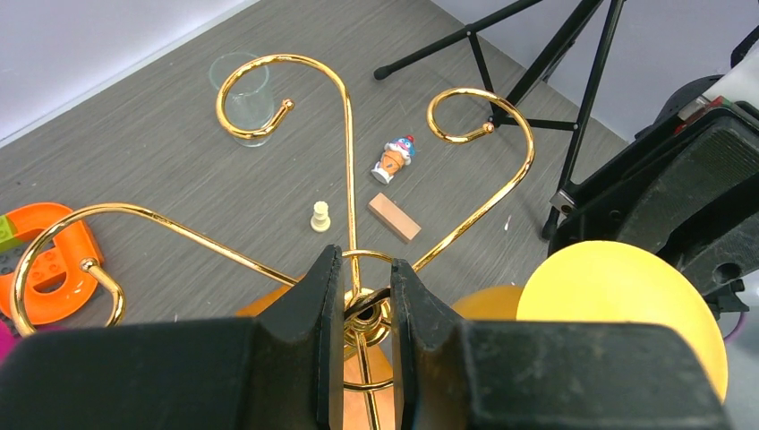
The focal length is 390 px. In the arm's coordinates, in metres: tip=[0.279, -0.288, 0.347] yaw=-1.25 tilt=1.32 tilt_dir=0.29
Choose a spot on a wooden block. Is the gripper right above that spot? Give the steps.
Wooden block: pixel (383, 208)
Spot straight below the gripper: (334, 356)
Offset right in the image ≈ 0.055 m
Offset up in the image ≈ 0.188 m
Image right, in the arm's axes = (cos(yaw), sin(yaw)) = (cos(-1.25), sin(-1.25)) = (0.315, -0.949)
Image up, in the arm's axes = (-sin(yaw), cos(yaw)) = (0.949, 0.315)
Move = offset right × image right + offset up × image up = 0.055 × (0.315, -0.949) + 0.188 × (0.949, 0.315) = (0.196, 0.007) m
Target = tip + move = (0.279, -0.288) + (0.196, 0.007) = (0.475, -0.281) m
Length of the move = √(0.196² + 0.007²) = 0.196 m
Lined up (within 0.02 m)? 0.196 ≥ 0.02, so no
